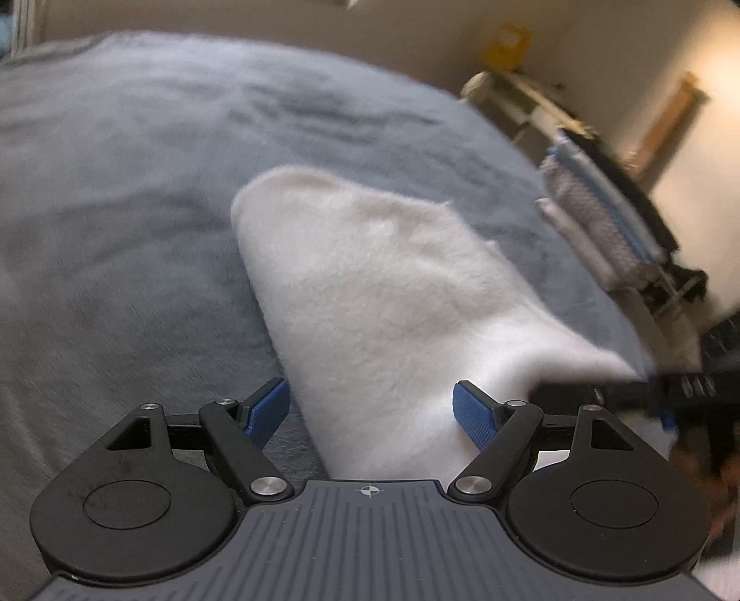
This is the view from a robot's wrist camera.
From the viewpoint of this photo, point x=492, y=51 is 1.367 m away.
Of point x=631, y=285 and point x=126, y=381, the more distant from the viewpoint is point x=631, y=285.
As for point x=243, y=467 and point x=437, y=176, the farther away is point x=437, y=176.
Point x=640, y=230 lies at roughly 0.453 m from the camera.
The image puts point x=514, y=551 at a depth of 0.043 m.
